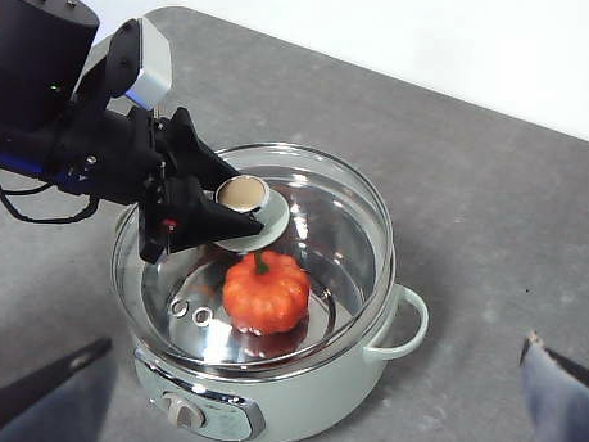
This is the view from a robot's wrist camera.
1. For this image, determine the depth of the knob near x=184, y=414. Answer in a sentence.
I'd estimate 46.2 centimetres.
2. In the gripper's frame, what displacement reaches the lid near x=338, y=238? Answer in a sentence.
Measured from the fingertips in the gripper's frame, the lid near x=338, y=238 lies 1.8 centimetres to the right, 13.0 centimetres down and 41.6 centimetres forward.
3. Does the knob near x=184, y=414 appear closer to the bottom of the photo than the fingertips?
Yes.
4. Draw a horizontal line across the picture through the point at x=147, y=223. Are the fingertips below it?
Yes.
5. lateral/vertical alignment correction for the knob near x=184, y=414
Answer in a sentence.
Slide 10.8 centimetres to the left and 22.3 centimetres down.
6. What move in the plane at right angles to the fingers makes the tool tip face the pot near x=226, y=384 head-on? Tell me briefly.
Just 7.0 centimetres to the left and 18.3 centimetres down.
